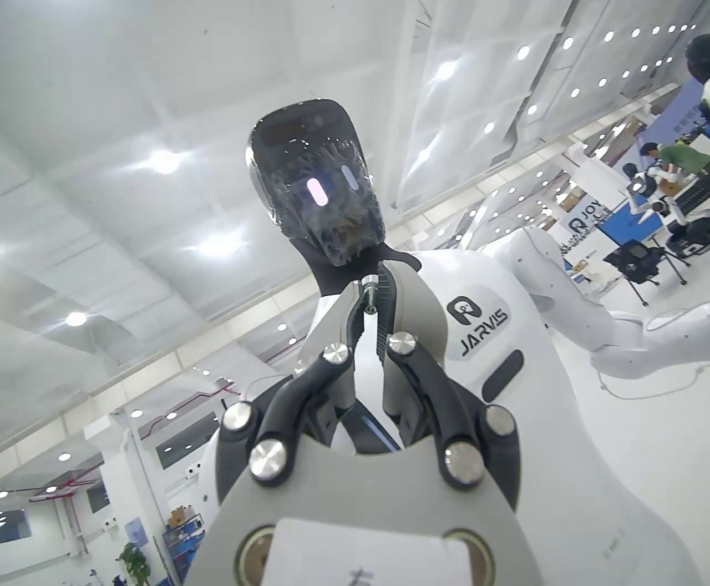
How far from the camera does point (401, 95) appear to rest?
3.708 metres

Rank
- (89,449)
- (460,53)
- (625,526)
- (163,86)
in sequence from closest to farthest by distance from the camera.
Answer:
(625,526), (163,86), (460,53), (89,449)

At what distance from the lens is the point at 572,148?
16.849 feet

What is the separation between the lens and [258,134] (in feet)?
1.056

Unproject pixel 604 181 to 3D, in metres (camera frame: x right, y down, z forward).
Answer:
(4.152, -1.753, 4.500)

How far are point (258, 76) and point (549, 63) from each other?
15.148 feet

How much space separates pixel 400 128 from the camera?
412.1 cm

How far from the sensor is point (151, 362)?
4.640m

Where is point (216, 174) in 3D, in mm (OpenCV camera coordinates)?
(-1974, -1426, 3425)

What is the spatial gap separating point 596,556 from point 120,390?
6325 mm

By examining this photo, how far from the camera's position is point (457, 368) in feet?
0.827

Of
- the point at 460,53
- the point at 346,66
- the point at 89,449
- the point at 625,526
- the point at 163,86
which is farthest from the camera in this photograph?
the point at 89,449

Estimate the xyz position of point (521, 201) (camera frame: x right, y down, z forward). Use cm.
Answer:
(357.8, -183.4, 607.9)

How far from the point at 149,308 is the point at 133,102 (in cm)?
309.4

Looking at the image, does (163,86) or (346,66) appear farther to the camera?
(346,66)

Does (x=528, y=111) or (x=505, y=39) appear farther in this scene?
(x=528, y=111)

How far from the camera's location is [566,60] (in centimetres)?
421.6

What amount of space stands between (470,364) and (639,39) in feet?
25.770

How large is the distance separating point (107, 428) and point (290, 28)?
6176mm

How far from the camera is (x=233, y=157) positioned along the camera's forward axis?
337.2cm

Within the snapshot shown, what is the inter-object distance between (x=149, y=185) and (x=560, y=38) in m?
6.380

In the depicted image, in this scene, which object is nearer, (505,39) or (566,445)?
(566,445)

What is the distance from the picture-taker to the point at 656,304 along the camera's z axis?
8.387ft
